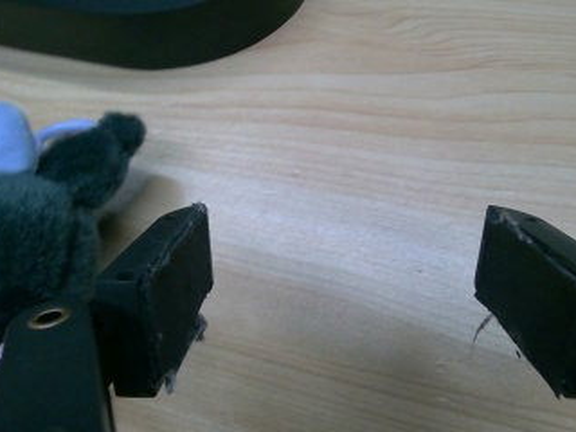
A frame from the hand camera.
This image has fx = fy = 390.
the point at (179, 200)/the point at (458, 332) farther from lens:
point at (179, 200)
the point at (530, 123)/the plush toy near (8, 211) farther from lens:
point at (530, 123)
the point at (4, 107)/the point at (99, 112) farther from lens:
point at (99, 112)
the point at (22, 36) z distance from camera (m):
0.19
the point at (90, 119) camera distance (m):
0.18
